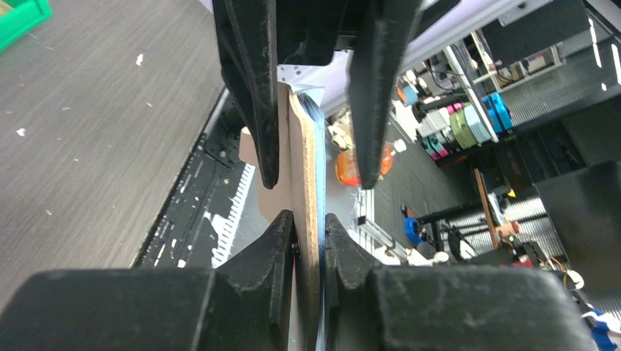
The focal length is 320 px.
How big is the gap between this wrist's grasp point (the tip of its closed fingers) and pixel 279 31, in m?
0.090

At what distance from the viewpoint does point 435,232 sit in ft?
12.509

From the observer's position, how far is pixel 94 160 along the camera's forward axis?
1.430 ft

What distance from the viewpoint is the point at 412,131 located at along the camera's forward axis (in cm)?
150.6

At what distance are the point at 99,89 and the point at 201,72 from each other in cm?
22.2

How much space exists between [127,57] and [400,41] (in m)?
0.561

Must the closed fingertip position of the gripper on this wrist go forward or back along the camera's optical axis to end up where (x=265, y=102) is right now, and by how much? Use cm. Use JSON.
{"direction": "back", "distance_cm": 2.9}

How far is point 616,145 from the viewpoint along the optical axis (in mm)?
4018

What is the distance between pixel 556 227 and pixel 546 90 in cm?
218.4

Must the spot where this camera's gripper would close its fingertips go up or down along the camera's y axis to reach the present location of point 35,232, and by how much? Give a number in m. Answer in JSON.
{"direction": "down", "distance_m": 0.045}

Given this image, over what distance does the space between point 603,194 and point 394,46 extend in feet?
13.298

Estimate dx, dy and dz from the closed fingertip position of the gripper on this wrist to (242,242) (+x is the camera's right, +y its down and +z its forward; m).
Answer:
(-0.123, 0.102, 0.433)

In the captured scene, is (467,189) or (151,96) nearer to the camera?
(151,96)

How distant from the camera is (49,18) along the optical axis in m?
0.458

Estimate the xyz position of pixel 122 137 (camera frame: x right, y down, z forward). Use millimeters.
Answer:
(-286, -62, 479)

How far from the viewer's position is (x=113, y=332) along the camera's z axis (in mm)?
30

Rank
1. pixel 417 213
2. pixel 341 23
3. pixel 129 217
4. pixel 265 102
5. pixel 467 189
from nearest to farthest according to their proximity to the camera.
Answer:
pixel 265 102 < pixel 341 23 < pixel 129 217 < pixel 417 213 < pixel 467 189

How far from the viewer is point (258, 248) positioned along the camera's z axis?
95 millimetres

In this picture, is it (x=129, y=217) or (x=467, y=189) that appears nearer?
(x=129, y=217)

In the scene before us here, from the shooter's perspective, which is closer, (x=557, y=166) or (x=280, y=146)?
(x=280, y=146)

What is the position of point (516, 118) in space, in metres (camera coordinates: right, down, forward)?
(2.898, -0.837, 4.401)

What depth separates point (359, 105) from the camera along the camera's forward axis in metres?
0.147

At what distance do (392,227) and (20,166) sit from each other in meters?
2.915

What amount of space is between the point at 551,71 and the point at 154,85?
17.148 feet

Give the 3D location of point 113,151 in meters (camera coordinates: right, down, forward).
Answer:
(-0.289, -0.038, 0.460)

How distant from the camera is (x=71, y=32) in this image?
0.476 m

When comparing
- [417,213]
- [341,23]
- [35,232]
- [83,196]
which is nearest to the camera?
[341,23]
